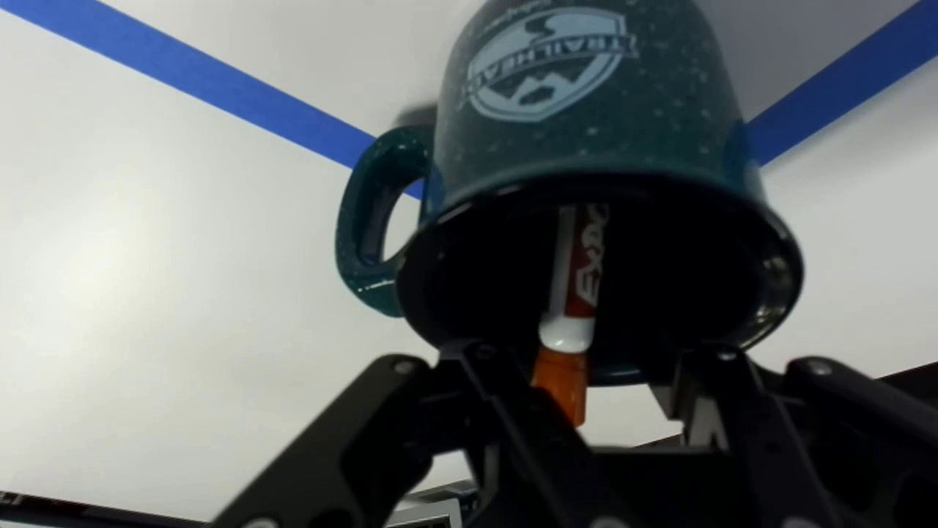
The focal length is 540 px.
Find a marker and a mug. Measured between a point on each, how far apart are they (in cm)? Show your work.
Marker: at (568, 321), depth: about 16.0 cm
Mug: at (588, 111), depth: about 11.5 cm
Gap in the image plane: about 5.0 cm
Depth gap = 16.0 - 11.5 = 4.5 cm
Total distance = sqrt(gap in the image plane^2 + depth gap^2) = sqrt(5.0^2 + 4.5^2) = 6.7 cm
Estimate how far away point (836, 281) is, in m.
0.29
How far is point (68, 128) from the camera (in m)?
0.23
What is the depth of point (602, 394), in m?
0.43
